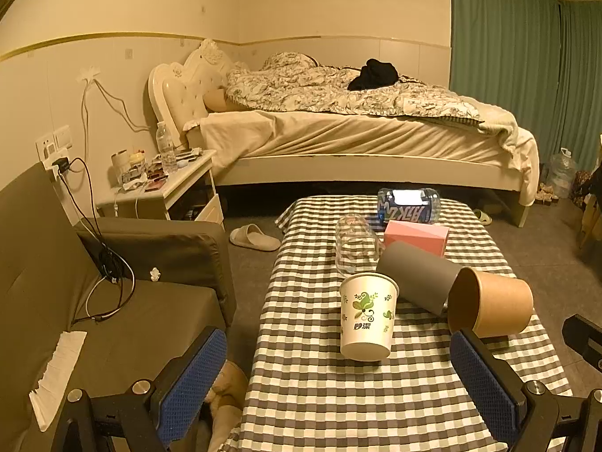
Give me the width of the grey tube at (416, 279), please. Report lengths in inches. 2.7 in.
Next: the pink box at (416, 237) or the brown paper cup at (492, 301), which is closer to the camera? The brown paper cup.
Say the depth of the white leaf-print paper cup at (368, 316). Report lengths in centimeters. 27.5 cm.
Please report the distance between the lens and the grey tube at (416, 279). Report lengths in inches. 12.8 in.
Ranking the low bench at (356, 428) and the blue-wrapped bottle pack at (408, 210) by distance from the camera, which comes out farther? The blue-wrapped bottle pack.
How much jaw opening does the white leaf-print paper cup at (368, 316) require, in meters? 0.059 m.
